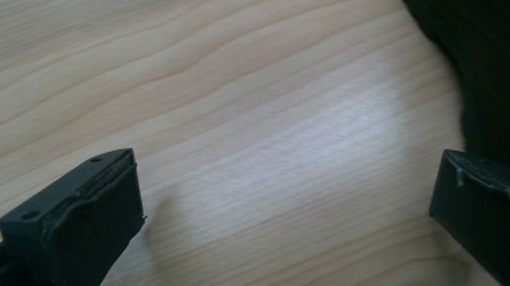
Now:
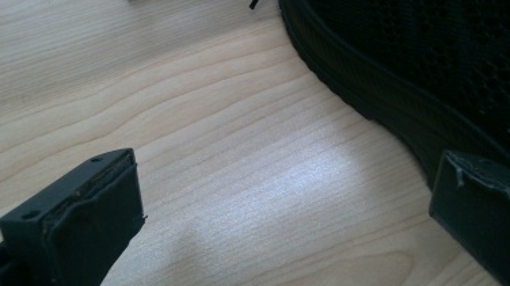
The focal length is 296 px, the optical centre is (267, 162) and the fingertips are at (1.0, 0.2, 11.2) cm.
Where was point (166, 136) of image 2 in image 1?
[253, 73]
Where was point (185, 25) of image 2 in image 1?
out of view
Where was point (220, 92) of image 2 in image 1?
[311, 24]
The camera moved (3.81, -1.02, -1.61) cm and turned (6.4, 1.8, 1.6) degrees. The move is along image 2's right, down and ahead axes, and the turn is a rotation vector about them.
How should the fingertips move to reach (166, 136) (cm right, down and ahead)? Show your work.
Match in image 1: (253, 73)
Lens distortion: small
Without the rotation = (253, 73) rotated by (-6.4, -1.8, -1.6) degrees = (242, 108)
Shift in x = 242 − 166 = 76 px
Pixels from centre = 242 − 267 = -25 px
Depth = (focal length × move right − pixels from centre × move ahead) ÷ shift = (296 × 3.81 − (-25) × (-1.61)) ÷ 76 = (1127.76 − 40.25) ÷ 76 = 1087.51 ÷ 76 = 14.3 cm
Right of the camera = (x − centre x) × depth ÷ focal length = (166 − 267) × 14.3 ÷ 296 = -4.9 cm
Down from the camera = (y − centre y) × depth ÷ focal length = (136 − 162) × 14.3 ÷ 296 = -1.3 cm
From the fingertips = (right, down, depth) − fingertips = (-4.9, -1.3, 14.3) − (1.0, 0.2, 11.2) = (-5.9, -1.5, 3.1) cm
Would the fingertips close on that exact spot? no
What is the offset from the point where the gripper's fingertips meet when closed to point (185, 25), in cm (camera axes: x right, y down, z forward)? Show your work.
Match in image 1: out of view, so can't triangulate
Estimated depth ≈ 17.4 cm
Right of the camera ≈ -4.9 cm
Down from the camera ≈ -8.2 cm
From the fingertips = (right, down, depth) − fingertips = (-4.9, -8.2, 17.4) − (1.0, 0.2, 11.2) = (-5.9, -8.4, 6.2) cm
Would the fingertips close on that exact spot? no
